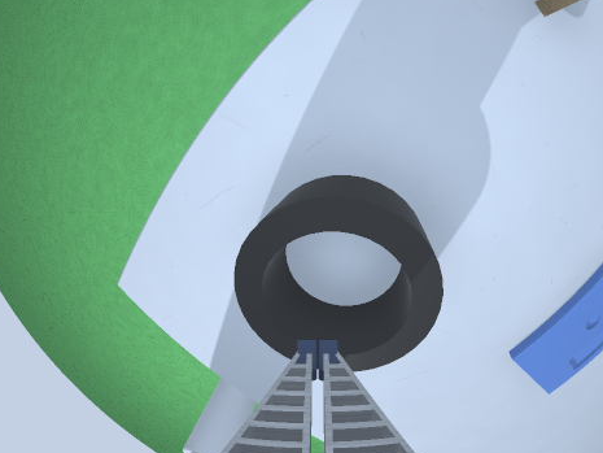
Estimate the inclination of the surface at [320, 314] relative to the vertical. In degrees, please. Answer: 0
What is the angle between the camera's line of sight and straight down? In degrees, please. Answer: 25
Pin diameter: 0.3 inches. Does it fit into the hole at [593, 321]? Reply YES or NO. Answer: YES.
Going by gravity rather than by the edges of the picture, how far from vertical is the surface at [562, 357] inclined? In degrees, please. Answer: 89
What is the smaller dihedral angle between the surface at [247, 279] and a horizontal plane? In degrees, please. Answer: 0
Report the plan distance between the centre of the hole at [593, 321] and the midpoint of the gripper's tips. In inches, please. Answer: 9.3
